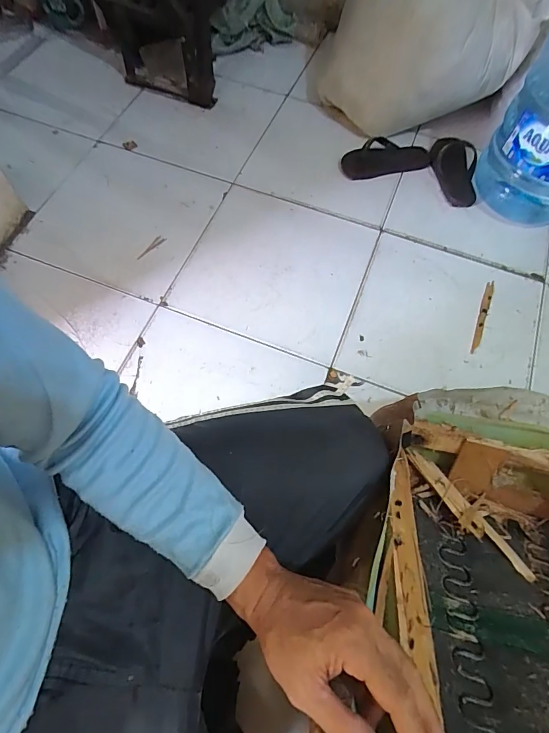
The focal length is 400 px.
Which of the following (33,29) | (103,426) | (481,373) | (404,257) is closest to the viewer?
(103,426)

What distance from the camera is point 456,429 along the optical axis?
0.624 m

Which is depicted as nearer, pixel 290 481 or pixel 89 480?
pixel 89 480

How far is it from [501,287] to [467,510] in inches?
21.41

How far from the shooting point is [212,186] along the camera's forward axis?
995 millimetres

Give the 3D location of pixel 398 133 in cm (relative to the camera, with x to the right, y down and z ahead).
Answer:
(34.6, -64.8, 111.5)

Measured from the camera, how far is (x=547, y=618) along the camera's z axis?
544 mm

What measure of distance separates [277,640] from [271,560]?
0.062 metres

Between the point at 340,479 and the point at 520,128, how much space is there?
874mm

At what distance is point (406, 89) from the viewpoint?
1.018m

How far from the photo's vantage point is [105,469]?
33.6 centimetres

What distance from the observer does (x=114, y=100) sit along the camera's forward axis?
1.059 metres

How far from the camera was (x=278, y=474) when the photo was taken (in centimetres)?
44.7

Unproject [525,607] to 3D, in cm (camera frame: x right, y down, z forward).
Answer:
(34.1, 32.8, 54.4)

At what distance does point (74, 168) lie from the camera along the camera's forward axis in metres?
0.967

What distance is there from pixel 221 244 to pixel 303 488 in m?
0.659

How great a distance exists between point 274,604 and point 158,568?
0.133 meters

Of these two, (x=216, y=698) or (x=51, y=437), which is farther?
(x=216, y=698)

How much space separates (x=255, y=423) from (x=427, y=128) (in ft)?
3.579

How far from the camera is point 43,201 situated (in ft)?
3.086

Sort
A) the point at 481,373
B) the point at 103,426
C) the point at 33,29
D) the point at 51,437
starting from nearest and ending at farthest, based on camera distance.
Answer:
the point at 51,437 < the point at 103,426 < the point at 481,373 < the point at 33,29

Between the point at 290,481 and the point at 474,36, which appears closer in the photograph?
the point at 290,481

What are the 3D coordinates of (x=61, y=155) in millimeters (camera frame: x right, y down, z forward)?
(-531, -526, 1000)
